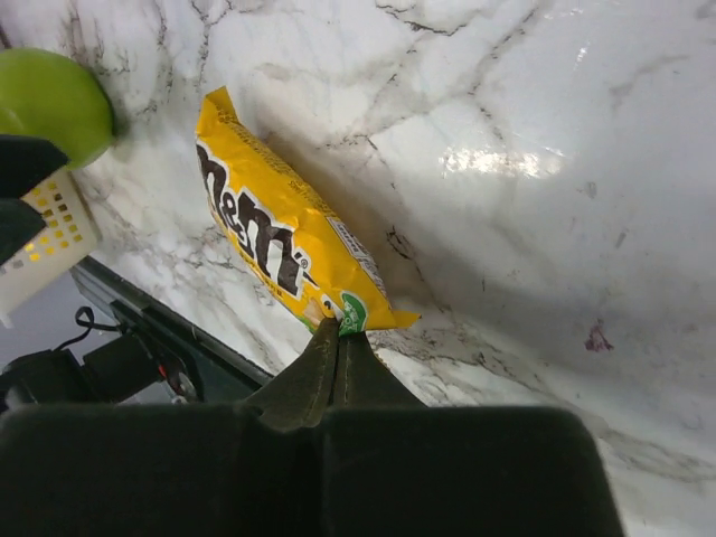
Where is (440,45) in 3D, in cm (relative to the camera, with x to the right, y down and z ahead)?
(2.1, -5.8, 11.3)

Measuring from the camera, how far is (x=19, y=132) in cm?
24.6

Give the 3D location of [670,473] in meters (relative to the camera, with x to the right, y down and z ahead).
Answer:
(0.087, 0.057, 0.122)

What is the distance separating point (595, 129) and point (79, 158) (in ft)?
0.967

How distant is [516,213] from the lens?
0.119 metres

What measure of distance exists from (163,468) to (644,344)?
117 millimetres

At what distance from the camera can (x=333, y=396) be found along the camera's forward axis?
83 mm

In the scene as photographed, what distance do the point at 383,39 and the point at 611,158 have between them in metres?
0.069

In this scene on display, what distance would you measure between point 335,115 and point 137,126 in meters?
0.177

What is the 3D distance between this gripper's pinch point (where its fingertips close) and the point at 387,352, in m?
0.047

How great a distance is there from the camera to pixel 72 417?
0.034 metres

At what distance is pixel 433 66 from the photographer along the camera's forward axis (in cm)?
11.7

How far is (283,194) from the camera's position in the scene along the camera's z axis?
0.143 m

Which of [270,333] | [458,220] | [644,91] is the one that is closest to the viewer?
[644,91]

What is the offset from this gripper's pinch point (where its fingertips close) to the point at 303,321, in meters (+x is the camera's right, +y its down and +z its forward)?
(-0.014, -0.002, 0.004)

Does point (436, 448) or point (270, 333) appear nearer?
point (436, 448)

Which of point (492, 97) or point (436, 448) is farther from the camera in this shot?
point (492, 97)

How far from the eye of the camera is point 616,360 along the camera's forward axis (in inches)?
4.64

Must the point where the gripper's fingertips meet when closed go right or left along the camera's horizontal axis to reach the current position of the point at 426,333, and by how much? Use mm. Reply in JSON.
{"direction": "right", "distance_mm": 31}

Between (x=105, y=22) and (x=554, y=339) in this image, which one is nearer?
(x=554, y=339)

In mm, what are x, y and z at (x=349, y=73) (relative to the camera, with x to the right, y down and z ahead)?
(-4, -62, 137)

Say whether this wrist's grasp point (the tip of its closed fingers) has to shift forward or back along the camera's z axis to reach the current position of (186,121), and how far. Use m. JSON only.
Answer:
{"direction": "forward", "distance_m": 0.072}

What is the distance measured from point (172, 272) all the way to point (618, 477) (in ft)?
1.023

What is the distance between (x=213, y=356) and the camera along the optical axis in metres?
0.371

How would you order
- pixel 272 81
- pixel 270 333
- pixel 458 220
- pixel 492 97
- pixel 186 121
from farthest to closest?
pixel 270 333
pixel 186 121
pixel 272 81
pixel 458 220
pixel 492 97

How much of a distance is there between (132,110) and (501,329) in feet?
0.804

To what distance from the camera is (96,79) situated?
0.907ft
